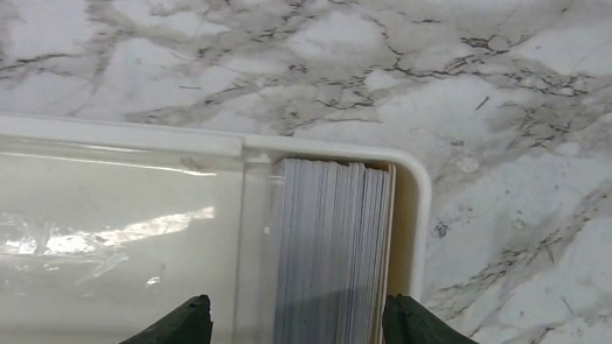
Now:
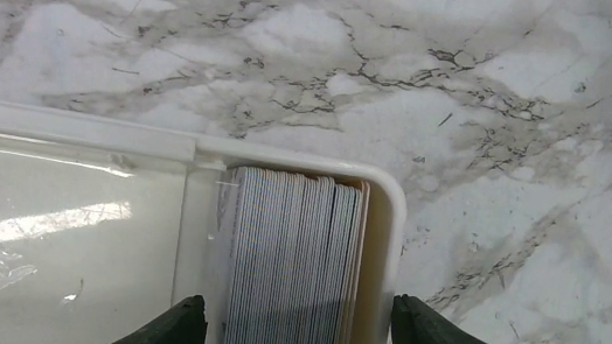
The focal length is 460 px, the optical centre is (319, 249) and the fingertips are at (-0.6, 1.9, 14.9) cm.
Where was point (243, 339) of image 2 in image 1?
[290, 315]
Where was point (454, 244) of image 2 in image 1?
[499, 222]
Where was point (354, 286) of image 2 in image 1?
[385, 266]
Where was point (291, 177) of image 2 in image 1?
[325, 165]
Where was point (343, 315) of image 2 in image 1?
[377, 292]
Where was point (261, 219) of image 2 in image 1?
[300, 206]
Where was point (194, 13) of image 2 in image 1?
[244, 31]
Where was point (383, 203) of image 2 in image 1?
[410, 184]
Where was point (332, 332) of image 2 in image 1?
[368, 308]
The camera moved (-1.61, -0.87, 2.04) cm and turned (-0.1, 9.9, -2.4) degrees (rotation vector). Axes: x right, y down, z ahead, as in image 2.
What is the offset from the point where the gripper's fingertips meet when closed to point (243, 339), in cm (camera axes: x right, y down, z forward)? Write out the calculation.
In image 1: (290, 315)
Lens distortion: small
Corrected for the turn = (290, 315) rotated by (0.1, -9.9, 2.4) degrees = (206, 313)
Shift in x = 206 − 243 = -37 px
Pixels from centre = 206 − 319 = -113 px
Depth = (focal length × move right − pixels from centre × move ahead) ÷ shift = (460 × (-1.61) − (-113) × 2.04) ÷ (-37) = (-740.6 − (-230.52)) ÷ (-37) = -510.08 ÷ (-37) = 13.8 cm
Right of the camera = (x − centre x) × depth ÷ focal length = (243 − 319) × 13.8 ÷ 460 = -2.3 cm
Down from the camera = (y − centre y) × depth ÷ focal length = (339 − 249) × 13.8 ÷ 460 = 2.7 cm
From the fingertips = (right, down, depth) − fingertips = (-2.3, 2.7, 13.8) − (-0.6, 1.9, 14.9) = (-1.7, 0.8, -1.1) cm
Between the fingers? yes
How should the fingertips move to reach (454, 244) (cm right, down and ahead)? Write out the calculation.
In image 1: (499, 222)
Lens distortion: small
Corrected for the turn = (499, 222) rotated by (0.1, -9.9, 2.4) degrees = (413, 228)
Shift in x = 413 − 454 = -41 px
Pixels from centre = 413 − 319 = 94 px
Depth = (focal length × move right − pixels from centre × move ahead) ÷ shift = (460 × (-1.61) − 94 × 2.04) ÷ (-41) = (-740.6 − 191.76) ÷ (-41) = -932.36 ÷ (-41) = 22.7 cm
Right of the camera = (x − centre x) × depth ÷ focal length = (454 − 319) × 22.7 ÷ 460 = 6.7 cm
Down from the camera = (y − centre y) × depth ÷ focal length = (244 − 249) × 22.7 ÷ 460 = -0.2 cm
From the fingertips = (right, down, depth) − fingertips = (6.7, -0.2, 22.7) − (-0.6, 1.9, 14.9) = (7.3, -2.1, 7.8) cm
Between the fingers? no
